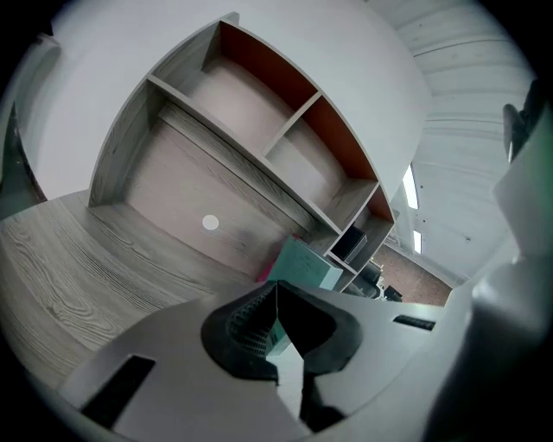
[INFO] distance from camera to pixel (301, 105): 0.29 meters
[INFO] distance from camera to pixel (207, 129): 0.28 meters
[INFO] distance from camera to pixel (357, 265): 0.49 meters
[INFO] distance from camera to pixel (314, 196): 0.44 meters
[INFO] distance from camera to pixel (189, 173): 0.31 meters
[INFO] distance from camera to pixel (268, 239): 0.45 meters
